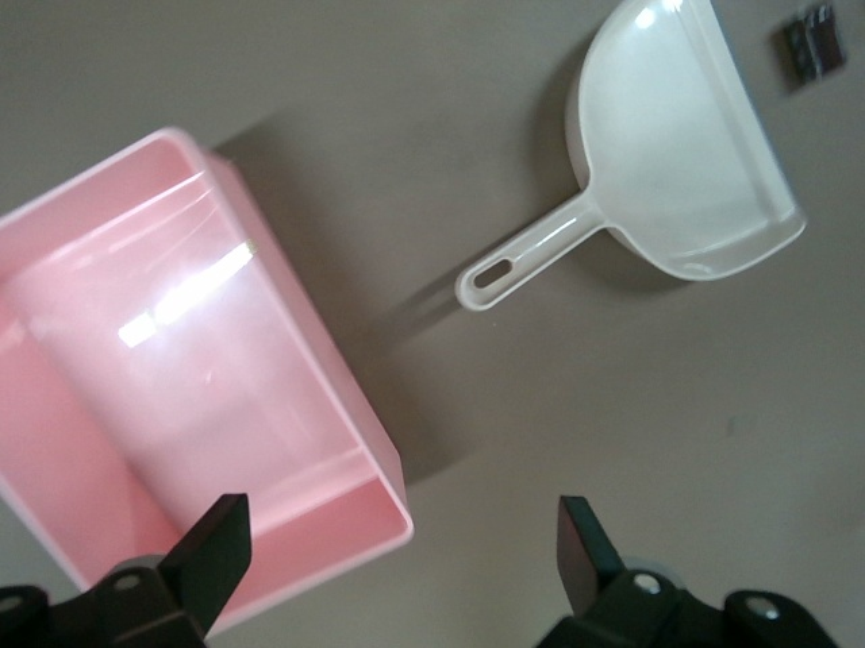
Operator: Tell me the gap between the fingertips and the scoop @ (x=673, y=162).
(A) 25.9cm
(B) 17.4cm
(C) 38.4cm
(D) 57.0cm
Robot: (C) 38.4cm
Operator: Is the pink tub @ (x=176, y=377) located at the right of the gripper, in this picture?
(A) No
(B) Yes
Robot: (A) No
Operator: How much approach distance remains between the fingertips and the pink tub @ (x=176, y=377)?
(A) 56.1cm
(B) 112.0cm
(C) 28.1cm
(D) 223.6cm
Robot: (C) 28.1cm
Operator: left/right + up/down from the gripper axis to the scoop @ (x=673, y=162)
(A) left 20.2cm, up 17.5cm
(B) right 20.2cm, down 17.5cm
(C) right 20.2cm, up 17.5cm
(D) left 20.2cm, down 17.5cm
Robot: (C) right 20.2cm, up 17.5cm
